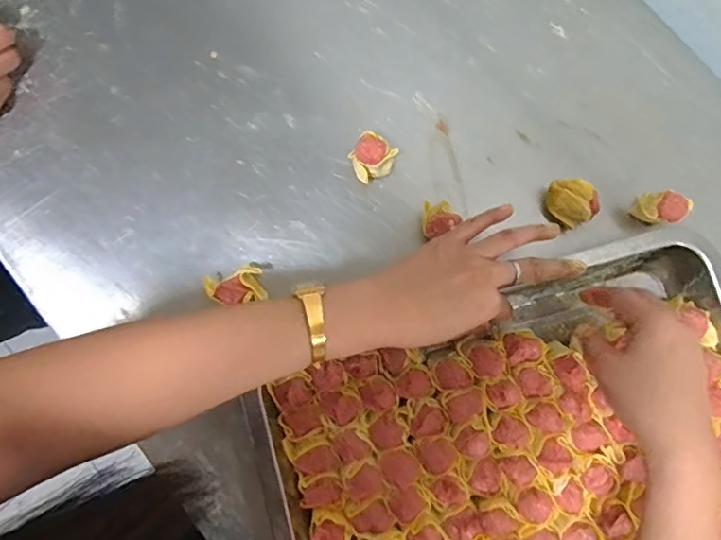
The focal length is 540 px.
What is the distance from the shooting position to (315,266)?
0.486 metres

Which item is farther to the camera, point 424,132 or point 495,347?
point 424,132

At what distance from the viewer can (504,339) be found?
437mm

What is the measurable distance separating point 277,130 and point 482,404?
296mm

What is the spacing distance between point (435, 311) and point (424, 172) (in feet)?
0.527

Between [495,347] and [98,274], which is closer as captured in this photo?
[495,347]

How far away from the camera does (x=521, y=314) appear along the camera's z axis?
18.61 inches

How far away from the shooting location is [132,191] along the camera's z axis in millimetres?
496

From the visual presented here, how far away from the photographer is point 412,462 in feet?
1.422

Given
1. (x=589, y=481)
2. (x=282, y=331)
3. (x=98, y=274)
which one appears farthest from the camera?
(x=98, y=274)

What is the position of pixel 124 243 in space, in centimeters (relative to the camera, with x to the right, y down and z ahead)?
(-20.6, -2.5, 48.9)

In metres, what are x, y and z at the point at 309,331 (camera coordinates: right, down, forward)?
(-0.031, 0.037, 0.343)

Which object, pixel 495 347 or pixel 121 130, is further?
pixel 121 130

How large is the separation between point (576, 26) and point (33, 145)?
0.512 metres

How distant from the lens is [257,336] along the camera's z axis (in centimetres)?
33.6

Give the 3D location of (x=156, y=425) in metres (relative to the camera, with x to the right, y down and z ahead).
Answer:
(-0.116, 0.088, 0.330)

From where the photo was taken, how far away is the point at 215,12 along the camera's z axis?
0.506 m

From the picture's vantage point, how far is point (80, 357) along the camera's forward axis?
30.0 centimetres

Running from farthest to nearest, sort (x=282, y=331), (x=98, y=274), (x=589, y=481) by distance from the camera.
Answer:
1. (x=98, y=274)
2. (x=589, y=481)
3. (x=282, y=331)

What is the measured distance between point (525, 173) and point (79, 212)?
0.404 metres

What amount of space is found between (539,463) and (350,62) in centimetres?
38.0

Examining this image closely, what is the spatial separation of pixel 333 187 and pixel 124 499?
48.6 centimetres

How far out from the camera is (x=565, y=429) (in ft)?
1.425
